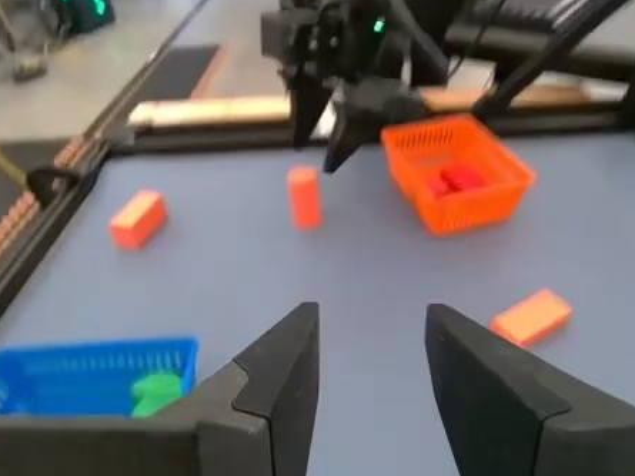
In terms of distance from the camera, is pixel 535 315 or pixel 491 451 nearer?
pixel 491 451

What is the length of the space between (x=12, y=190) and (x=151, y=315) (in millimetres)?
2364

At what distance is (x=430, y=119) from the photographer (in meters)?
0.655

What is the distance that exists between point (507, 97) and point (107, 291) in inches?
20.80

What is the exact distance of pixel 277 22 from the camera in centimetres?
36.8

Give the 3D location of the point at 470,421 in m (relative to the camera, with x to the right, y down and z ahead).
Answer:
(0.027, 0.032, 0.079)

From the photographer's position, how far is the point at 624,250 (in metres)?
0.442

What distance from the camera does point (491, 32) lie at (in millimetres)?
770

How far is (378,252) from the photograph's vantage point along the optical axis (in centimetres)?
47.1

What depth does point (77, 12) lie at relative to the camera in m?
4.234

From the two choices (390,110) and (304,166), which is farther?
(304,166)

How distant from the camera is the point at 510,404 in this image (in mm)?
65

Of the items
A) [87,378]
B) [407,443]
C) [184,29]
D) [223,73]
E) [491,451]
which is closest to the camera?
[491,451]

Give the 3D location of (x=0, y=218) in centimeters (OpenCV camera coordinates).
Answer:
(-145.0, -8.7, 215.0)

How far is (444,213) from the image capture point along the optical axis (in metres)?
0.454

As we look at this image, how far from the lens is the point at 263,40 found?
0.394 metres

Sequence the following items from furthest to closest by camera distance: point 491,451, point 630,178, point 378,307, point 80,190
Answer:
point 80,190 → point 630,178 → point 378,307 → point 491,451

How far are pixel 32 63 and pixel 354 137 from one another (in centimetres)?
412.7

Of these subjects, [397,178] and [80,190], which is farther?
[80,190]

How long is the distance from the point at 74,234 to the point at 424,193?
39.5 cm

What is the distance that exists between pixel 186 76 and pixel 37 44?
5.712 feet

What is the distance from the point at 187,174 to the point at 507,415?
59.7 centimetres

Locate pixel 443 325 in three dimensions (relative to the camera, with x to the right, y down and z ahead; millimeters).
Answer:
(25, 17, 91)
